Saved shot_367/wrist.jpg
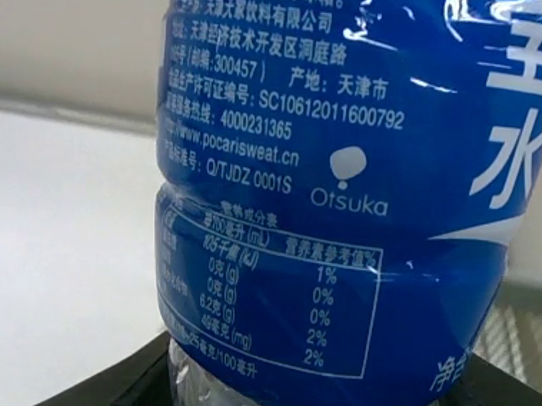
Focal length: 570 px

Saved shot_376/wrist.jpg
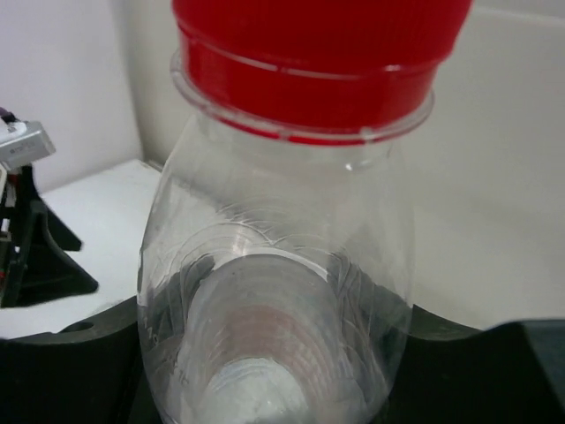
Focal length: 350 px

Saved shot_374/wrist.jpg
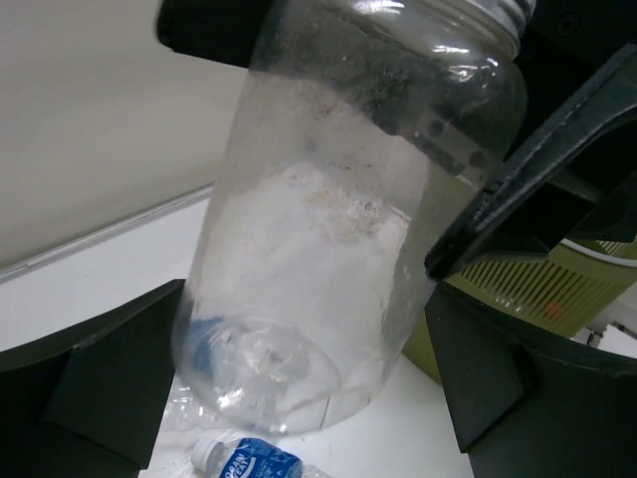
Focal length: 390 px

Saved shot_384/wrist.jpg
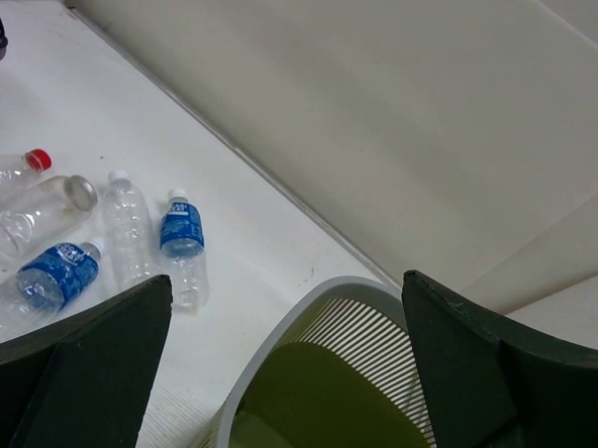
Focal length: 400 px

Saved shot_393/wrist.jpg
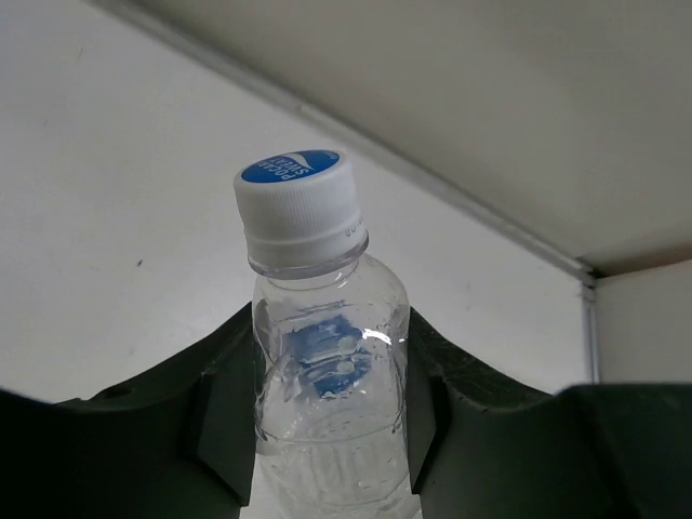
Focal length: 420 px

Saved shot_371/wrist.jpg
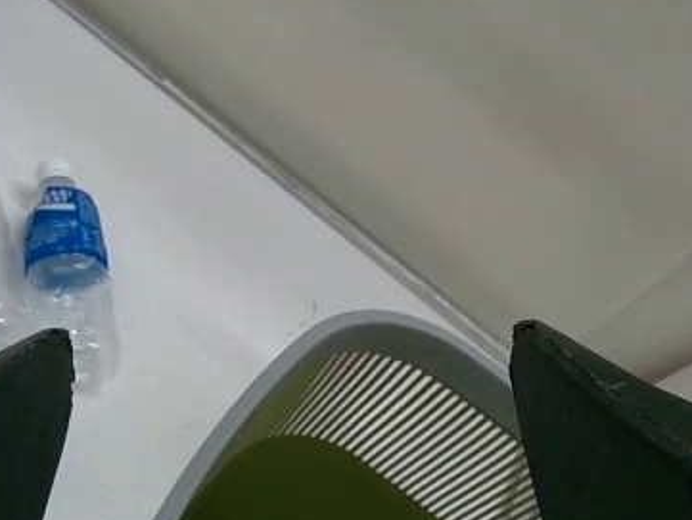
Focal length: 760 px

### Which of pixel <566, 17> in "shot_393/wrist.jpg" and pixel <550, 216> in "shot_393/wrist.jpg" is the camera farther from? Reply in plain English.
Of the pair pixel <566, 17> in "shot_393/wrist.jpg" and pixel <550, 216> in "shot_393/wrist.jpg", the one farther out is pixel <550, 216> in "shot_393/wrist.jpg".

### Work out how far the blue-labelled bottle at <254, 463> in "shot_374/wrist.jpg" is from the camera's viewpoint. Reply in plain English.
The camera's distance to the blue-labelled bottle at <254, 463> in "shot_374/wrist.jpg" comes out to 39.2 cm.

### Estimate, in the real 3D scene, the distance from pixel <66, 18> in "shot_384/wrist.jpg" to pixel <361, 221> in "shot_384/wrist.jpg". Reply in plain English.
In the real scene, pixel <66, 18> in "shot_384/wrist.jpg" and pixel <361, 221> in "shot_384/wrist.jpg" are separated by 79.1 cm, point to point.

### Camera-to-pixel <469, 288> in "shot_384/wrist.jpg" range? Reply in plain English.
Measured from the camera, pixel <469, 288> in "shot_384/wrist.jpg" is 82.7 cm away.

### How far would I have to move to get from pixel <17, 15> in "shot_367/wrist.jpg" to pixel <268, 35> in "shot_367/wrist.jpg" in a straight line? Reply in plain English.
Between pixel <17, 15> in "shot_367/wrist.jpg" and pixel <268, 35> in "shot_367/wrist.jpg", the distance is 77.5 cm.

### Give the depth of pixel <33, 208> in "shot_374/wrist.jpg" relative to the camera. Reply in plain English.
The camera is separated from pixel <33, 208> in "shot_374/wrist.jpg" by 59.1 cm.

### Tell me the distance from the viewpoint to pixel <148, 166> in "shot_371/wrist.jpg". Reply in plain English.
The distance between the lens and pixel <148, 166> in "shot_371/wrist.jpg" is 77.8 cm.

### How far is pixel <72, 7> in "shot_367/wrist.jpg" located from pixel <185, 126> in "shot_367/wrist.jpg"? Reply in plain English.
Straight-line distance, pixel <72, 7> in "shot_367/wrist.jpg" to pixel <185, 126> in "shot_367/wrist.jpg": 72.4 cm.

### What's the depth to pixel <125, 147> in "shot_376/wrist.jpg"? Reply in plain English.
Pixel <125, 147> in "shot_376/wrist.jpg" has a depth from the camera of 105.0 cm.

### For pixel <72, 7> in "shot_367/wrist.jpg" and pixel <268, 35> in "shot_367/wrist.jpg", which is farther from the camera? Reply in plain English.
Ranking pixel <72, 7> in "shot_367/wrist.jpg" and pixel <268, 35> in "shot_367/wrist.jpg" by depth, the farther comes out as pixel <72, 7> in "shot_367/wrist.jpg".

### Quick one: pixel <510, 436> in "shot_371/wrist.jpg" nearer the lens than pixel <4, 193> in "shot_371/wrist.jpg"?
Yes.

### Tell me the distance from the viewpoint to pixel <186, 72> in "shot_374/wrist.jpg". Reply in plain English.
Pixel <186, 72> in "shot_374/wrist.jpg" appears at a camera distance of 65.5 cm.

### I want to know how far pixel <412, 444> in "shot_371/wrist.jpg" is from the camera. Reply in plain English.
Measured from the camera, pixel <412, 444> in "shot_371/wrist.jpg" is 40.9 cm away.

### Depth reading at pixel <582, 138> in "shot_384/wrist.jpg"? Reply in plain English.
The z-distance from the camera to pixel <582, 138> in "shot_384/wrist.jpg" is 62.5 cm.

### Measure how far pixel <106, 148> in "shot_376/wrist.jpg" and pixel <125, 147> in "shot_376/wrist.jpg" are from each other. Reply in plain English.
Measured in 3D, the distance from pixel <106, 148> in "shot_376/wrist.jpg" to pixel <125, 147> in "shot_376/wrist.jpg" is 6.2 cm.

